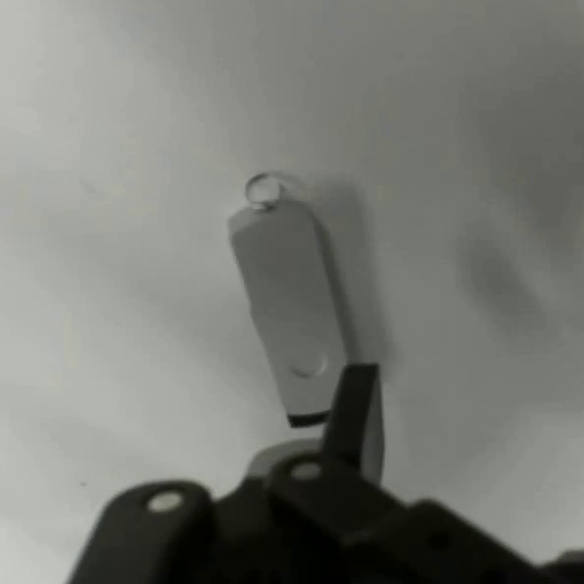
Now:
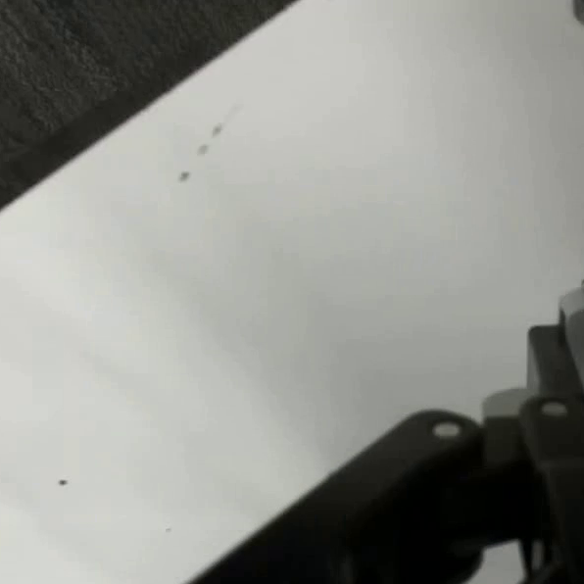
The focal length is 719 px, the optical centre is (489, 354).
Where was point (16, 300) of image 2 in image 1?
out of view
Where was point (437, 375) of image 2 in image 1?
out of view
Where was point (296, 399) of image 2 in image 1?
out of view
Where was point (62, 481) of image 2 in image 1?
out of view
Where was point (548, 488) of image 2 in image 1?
on the gripper
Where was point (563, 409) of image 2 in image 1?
on the gripper
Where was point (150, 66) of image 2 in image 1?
out of view
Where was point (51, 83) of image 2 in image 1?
out of view
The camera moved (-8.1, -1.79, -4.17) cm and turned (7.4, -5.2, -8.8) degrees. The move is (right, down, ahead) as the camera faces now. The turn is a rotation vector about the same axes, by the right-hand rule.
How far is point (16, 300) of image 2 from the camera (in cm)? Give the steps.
Same point in image 1: out of view, so can't triangulate
Depth ~ 18.9 cm
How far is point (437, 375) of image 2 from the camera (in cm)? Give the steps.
Same point in image 1: out of view, so can't triangulate
Depth ~ 20.8 cm
